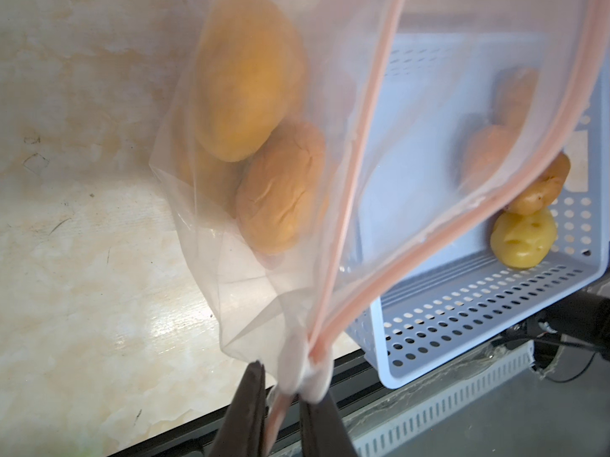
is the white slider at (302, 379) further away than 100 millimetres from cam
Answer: no
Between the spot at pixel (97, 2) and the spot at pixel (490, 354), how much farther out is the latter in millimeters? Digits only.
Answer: 233
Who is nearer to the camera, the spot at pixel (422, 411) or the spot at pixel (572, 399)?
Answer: spot at pixel (422, 411)
